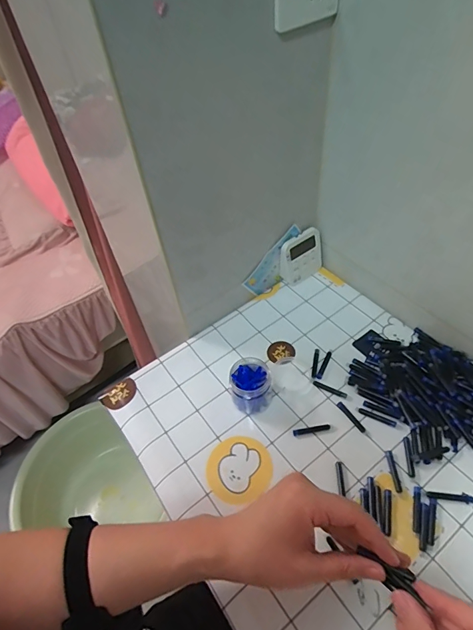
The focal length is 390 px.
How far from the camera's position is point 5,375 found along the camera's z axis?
3.212 feet

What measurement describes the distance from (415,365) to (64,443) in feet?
3.303

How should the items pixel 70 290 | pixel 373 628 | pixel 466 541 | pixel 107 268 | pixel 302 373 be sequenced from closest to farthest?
pixel 373 628 → pixel 466 541 → pixel 302 373 → pixel 107 268 → pixel 70 290

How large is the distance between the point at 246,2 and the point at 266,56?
5.7cm

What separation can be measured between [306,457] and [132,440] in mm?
218

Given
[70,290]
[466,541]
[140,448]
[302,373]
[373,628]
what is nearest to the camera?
[373,628]

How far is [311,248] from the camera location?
0.645 meters

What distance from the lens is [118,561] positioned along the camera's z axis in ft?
1.047

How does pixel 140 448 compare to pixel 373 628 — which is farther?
pixel 140 448

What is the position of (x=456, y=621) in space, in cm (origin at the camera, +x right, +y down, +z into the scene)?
(15.0, 20.9, 26.7)

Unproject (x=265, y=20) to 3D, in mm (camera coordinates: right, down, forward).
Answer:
(29, -299, 399)

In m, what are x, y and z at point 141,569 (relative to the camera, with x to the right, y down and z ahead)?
(-0.077, 0.206, 0.319)

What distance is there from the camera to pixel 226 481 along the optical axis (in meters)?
0.459

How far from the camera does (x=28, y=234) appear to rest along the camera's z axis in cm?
114.9

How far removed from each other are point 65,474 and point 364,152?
1149mm

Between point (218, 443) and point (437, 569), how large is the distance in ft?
0.857

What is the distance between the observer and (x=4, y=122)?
1.338 m

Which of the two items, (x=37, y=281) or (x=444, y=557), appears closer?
(x=444, y=557)

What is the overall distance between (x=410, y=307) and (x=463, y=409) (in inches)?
6.41

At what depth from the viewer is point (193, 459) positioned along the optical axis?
48.1 centimetres

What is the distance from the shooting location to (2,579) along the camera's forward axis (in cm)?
30.4

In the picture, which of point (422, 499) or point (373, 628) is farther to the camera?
point (422, 499)

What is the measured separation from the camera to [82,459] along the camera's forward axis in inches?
46.38
